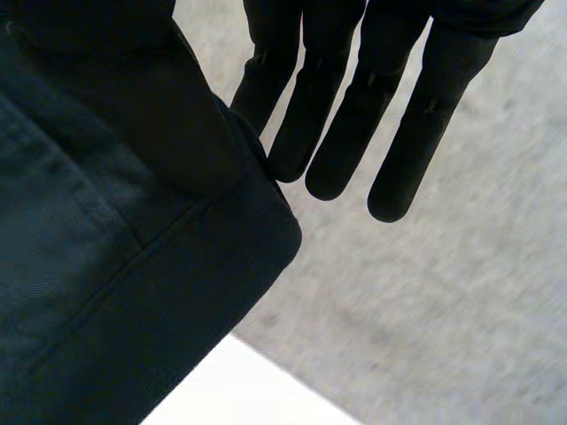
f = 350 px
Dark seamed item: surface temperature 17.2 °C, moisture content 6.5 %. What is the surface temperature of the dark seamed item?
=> 17.2 °C
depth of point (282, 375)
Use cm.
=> 64.8
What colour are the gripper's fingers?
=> They are black.
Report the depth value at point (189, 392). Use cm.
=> 49.4
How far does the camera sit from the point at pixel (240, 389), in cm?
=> 55.4
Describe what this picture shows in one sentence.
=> Black robotic fingers hang at the top beside a dark, fabric-like item with a seam, with a speckled grey-beige surface and a bright white area behind them.
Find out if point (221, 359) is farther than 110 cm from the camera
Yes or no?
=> no
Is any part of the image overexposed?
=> Yes, the area along the bottom is so bright that it looks plain white.
